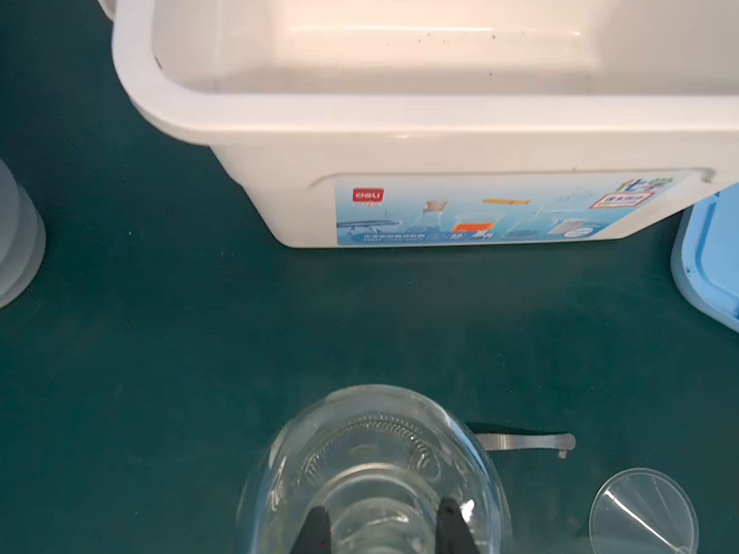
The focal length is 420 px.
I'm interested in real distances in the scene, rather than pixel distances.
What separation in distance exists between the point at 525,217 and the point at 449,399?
0.122 metres

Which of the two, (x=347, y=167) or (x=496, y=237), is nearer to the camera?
(x=347, y=167)

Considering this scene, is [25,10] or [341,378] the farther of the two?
[25,10]

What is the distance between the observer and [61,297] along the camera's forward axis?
0.288 metres

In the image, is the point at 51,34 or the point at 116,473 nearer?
the point at 116,473

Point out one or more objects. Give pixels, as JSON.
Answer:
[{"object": "flask", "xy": [370, 446]}]

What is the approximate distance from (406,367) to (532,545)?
0.424ft

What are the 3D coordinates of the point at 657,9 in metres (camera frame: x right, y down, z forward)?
(0.197, -0.171, 0.288)

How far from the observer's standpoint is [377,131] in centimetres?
14.3

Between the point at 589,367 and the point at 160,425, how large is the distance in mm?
291

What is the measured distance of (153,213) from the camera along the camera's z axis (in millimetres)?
308

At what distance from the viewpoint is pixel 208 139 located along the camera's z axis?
14.3 cm

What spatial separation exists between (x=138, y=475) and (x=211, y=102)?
22.7cm

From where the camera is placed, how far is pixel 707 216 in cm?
32.6

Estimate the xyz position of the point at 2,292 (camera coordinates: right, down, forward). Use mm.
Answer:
(-230, 8, 267)

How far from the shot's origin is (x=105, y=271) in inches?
11.60

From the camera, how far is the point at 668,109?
0.492 ft

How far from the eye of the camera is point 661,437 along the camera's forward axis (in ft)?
0.931
